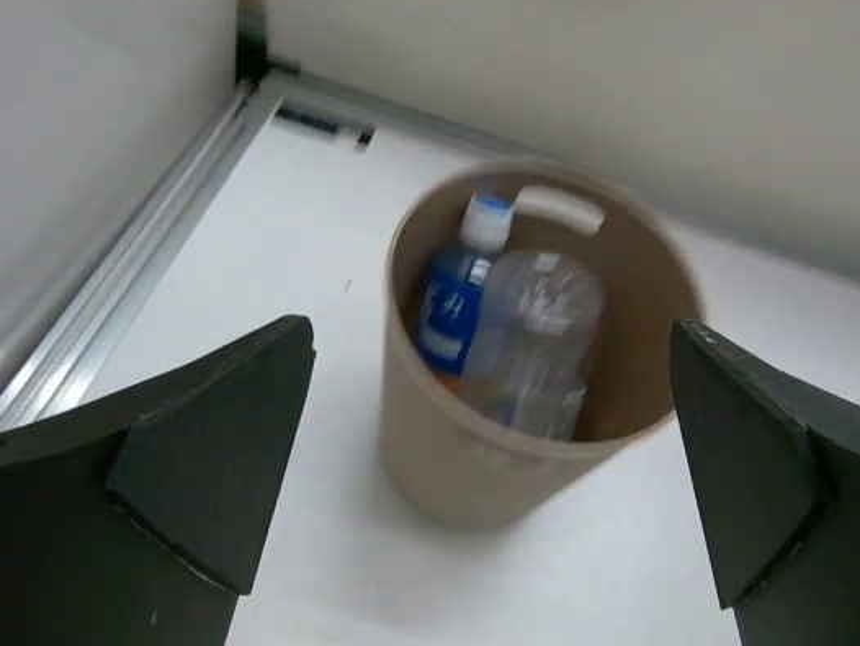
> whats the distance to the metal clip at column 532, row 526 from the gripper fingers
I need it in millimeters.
This photo doesn't show any metal clip.
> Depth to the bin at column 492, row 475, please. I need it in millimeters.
Looks like 386 millimetres.
